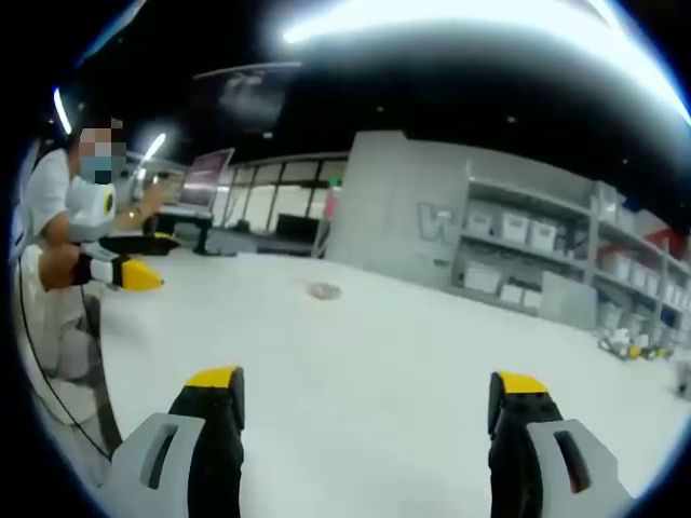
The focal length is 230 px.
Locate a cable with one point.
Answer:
(43, 367)

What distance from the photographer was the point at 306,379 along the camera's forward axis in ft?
0.705

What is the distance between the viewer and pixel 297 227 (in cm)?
369.1

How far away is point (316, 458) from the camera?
11.4 centimetres

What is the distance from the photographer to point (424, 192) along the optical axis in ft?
9.059

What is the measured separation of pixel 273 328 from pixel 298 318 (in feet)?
0.232

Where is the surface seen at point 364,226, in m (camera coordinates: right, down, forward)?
(0.074, -0.552, 3.118)

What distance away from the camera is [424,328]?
472 millimetres

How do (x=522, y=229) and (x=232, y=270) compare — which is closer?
(x=232, y=270)

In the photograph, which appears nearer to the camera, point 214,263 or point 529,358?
point 529,358

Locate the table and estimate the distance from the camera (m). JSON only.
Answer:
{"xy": [356, 356], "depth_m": 0.294}

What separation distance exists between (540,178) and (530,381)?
3.293 m

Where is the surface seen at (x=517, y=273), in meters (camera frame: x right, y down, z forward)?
(1.717, 0.081, 2.043)

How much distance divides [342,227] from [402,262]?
1.026 m

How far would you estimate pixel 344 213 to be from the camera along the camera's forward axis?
326.7cm

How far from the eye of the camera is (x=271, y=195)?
14.407 feet

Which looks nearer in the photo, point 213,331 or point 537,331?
point 213,331

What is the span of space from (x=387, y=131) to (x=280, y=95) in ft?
9.466

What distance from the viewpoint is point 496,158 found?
7.807 feet

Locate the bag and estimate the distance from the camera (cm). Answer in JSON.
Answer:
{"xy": [323, 290], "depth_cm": 55.8}
